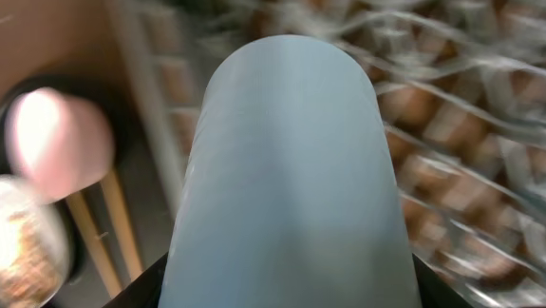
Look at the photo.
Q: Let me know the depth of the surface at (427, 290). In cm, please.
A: Roughly 6.5cm from the viewpoint.
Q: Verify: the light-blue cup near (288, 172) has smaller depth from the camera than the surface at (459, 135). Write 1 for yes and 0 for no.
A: 1
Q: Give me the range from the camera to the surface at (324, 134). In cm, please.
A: I'd say 7.6cm.
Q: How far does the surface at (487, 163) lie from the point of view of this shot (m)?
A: Its depth is about 0.220m.
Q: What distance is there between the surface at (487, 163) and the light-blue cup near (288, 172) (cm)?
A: Straight line: 21.6cm.
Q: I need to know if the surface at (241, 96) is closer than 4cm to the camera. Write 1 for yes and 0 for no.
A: 0
